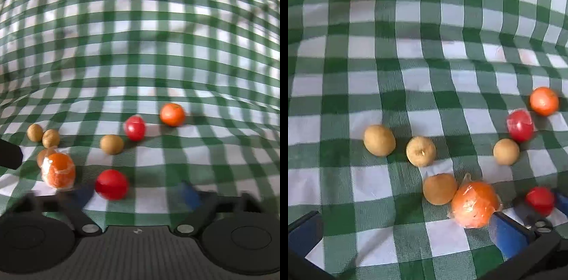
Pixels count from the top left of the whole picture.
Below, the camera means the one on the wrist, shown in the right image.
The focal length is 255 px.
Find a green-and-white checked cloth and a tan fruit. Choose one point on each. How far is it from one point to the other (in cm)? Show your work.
Green-and-white checked cloth: at (381, 61), depth ≈ 27.6 cm
Tan fruit: at (440, 188), depth ≈ 19.5 cm
Gap in the image plane ≈ 14.3 cm
Depth gap = 27.6 − 19.5 = 8.1 cm
Total distance = √(gap in the image plane² + depth gap²) = √(14.3² + 8.1²) = 16.4 cm
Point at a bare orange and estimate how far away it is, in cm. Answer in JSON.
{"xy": [543, 101], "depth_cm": 26.4}
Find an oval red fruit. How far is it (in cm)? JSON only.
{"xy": [520, 125], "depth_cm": 23.9}
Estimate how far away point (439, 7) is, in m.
0.290
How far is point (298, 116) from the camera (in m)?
0.223
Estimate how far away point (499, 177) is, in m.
0.225
